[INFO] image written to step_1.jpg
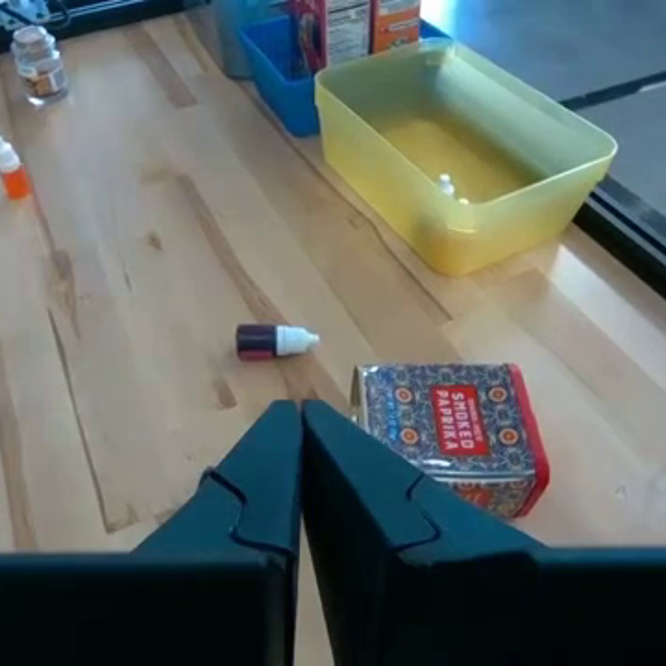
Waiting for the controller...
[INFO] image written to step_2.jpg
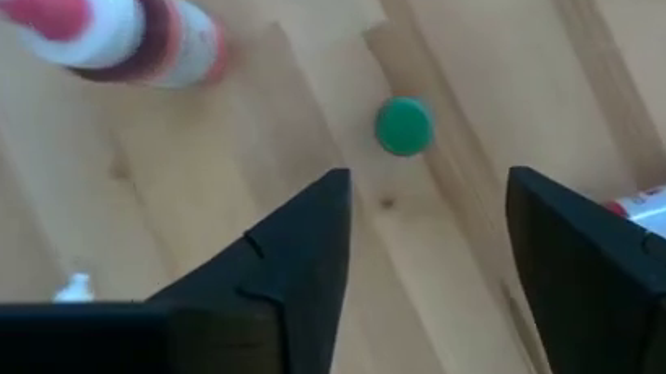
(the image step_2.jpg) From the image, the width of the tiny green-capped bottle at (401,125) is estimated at 2.0 centimetres.
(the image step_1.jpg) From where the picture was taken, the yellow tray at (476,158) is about 47.3 centimetres away.
